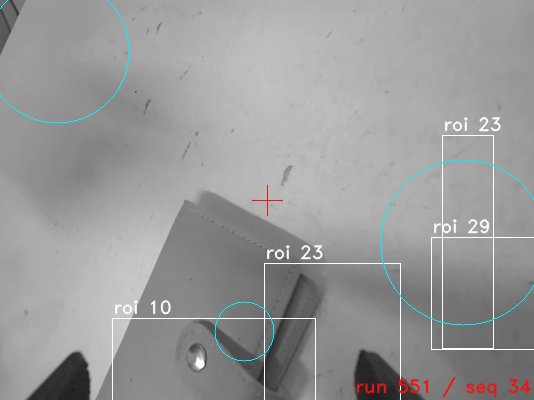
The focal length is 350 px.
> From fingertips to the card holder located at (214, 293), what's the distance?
59 mm.
